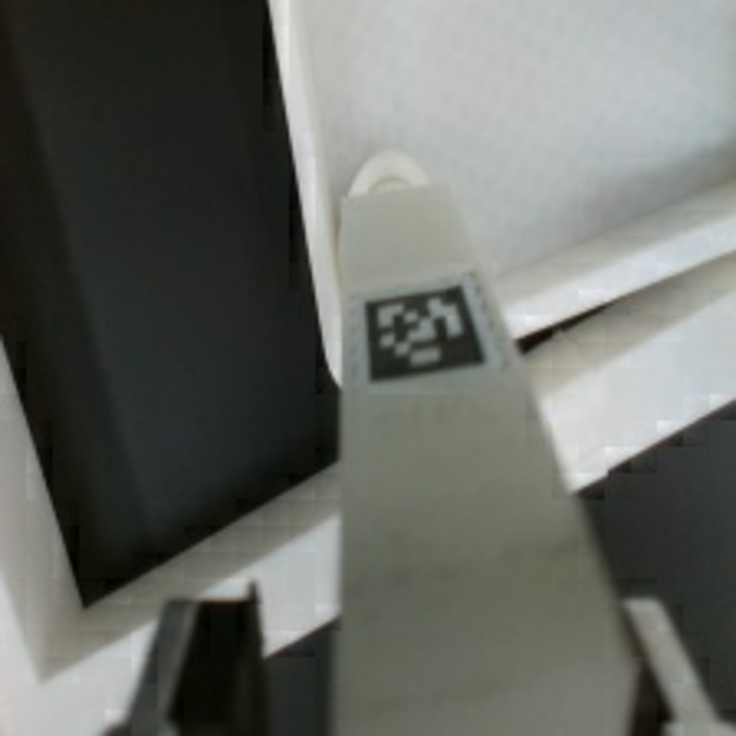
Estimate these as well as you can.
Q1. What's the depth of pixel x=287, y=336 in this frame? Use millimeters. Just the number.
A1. 200

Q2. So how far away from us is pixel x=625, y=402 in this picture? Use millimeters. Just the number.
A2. 170

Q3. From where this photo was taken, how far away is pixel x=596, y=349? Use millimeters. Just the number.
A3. 171

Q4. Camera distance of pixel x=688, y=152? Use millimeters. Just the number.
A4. 182

